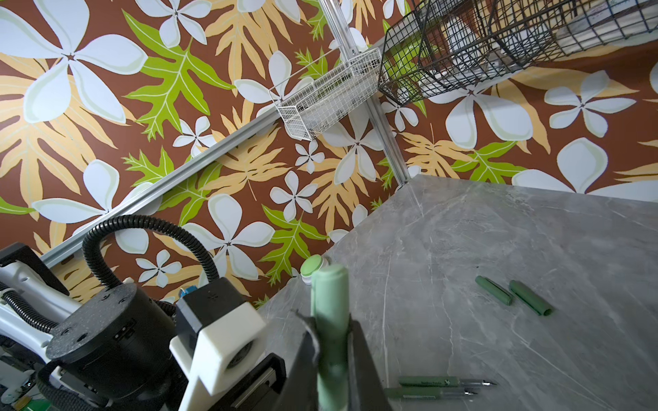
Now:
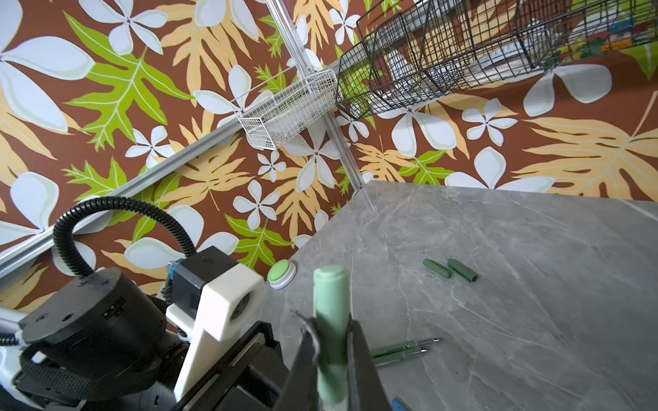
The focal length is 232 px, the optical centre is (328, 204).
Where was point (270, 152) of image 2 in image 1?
[309, 142]
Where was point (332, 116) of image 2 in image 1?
[376, 103]
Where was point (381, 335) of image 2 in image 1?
[416, 361]
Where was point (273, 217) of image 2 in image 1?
[310, 209]
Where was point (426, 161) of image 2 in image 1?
[488, 155]
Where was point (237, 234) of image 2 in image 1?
[273, 225]
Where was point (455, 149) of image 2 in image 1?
[531, 140]
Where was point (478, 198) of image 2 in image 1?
[559, 204]
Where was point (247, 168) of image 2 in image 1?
[285, 158]
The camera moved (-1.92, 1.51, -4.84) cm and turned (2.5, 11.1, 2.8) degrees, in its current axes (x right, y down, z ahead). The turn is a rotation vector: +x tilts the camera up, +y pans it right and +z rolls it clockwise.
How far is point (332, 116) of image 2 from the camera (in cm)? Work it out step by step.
Same point in image 1: (376, 103)
Lens distortion: small
With the camera's turn undone = (376, 103) rotated by (-2.5, -11.1, -2.8) degrees = (325, 116)
Disparity in x = 325 - 332 = -7 px, too small to triangulate
Estimated depth ≈ 82.9 cm
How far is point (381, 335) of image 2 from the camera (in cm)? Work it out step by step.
Same point in image 1: (416, 361)
Lens distortion: small, but non-square pixels can throw off triangulation
Estimated depth ≈ 41.2 cm
